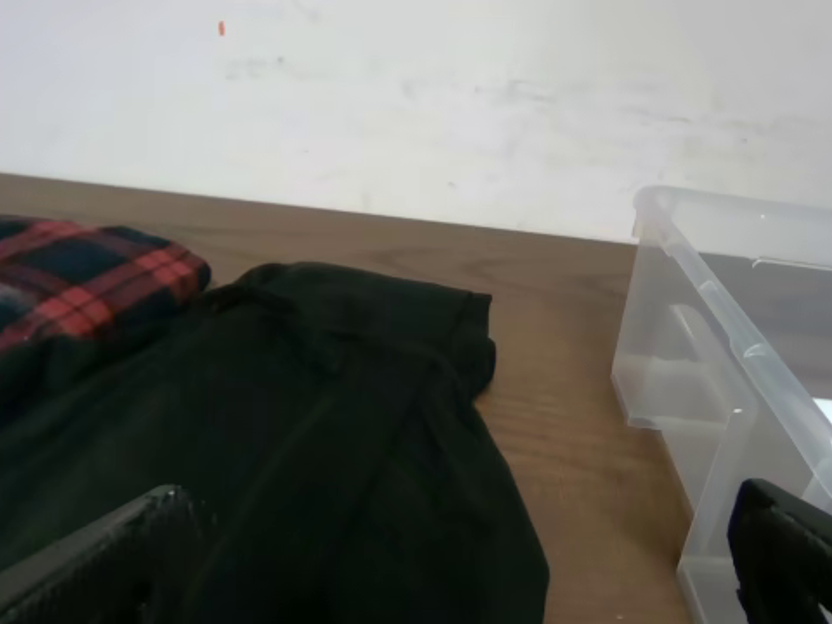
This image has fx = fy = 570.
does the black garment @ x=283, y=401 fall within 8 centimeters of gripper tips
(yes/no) No
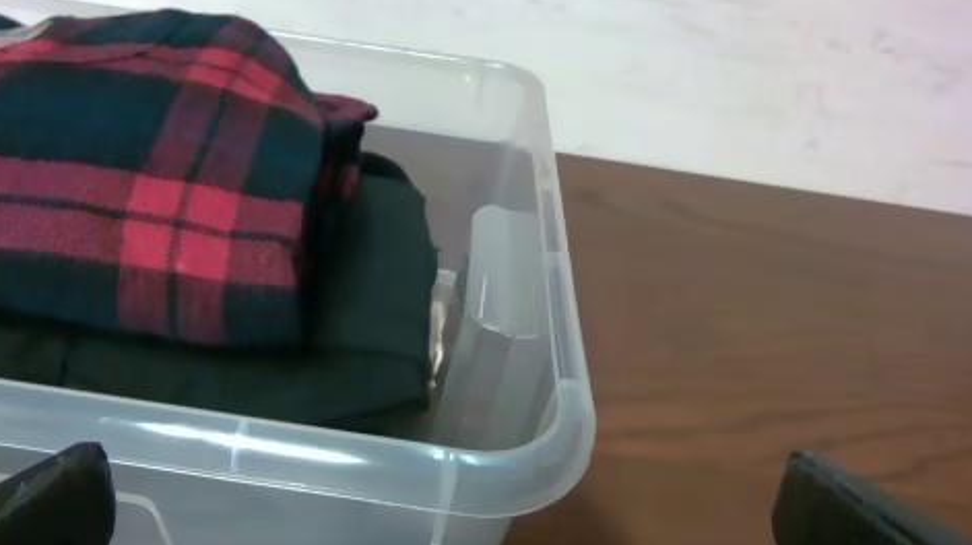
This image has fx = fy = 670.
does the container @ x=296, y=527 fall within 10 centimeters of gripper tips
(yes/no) Yes
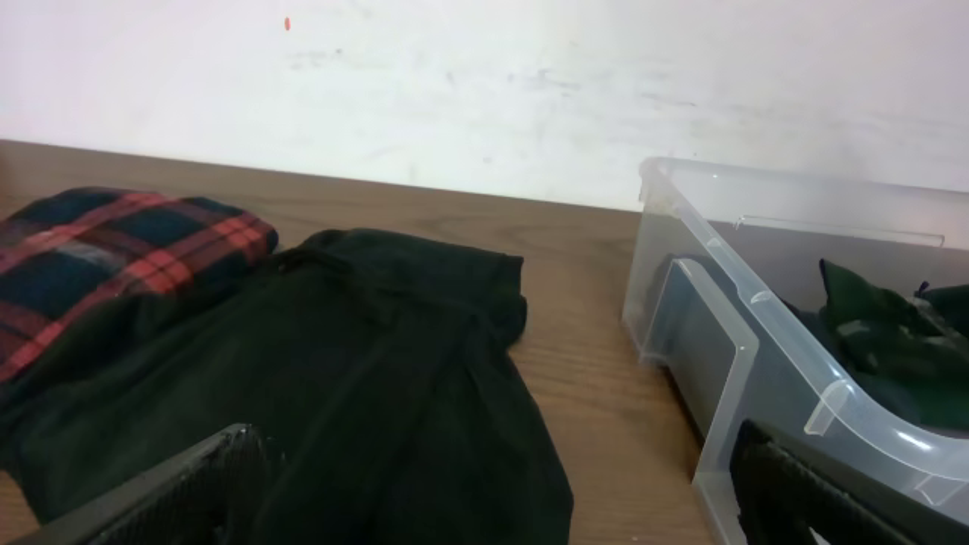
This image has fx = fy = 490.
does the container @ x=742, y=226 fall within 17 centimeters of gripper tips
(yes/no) No
